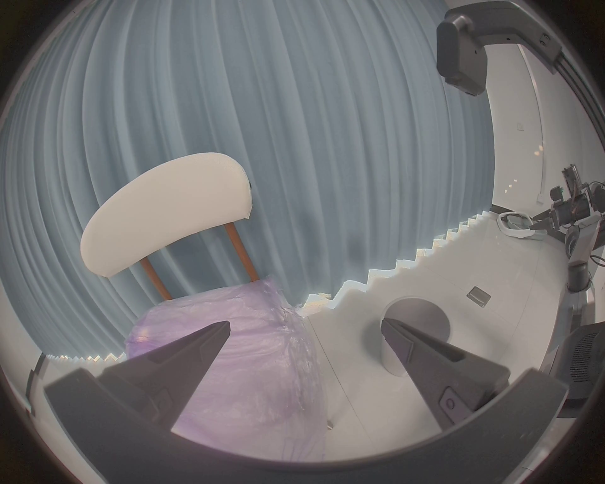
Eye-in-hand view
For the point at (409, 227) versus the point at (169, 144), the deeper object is the point at (409, 227).
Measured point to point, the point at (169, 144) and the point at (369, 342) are 109.2 centimetres apart.
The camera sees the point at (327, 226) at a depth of 69.6 centimetres.
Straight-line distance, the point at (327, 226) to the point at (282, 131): 41.8 centimetres.
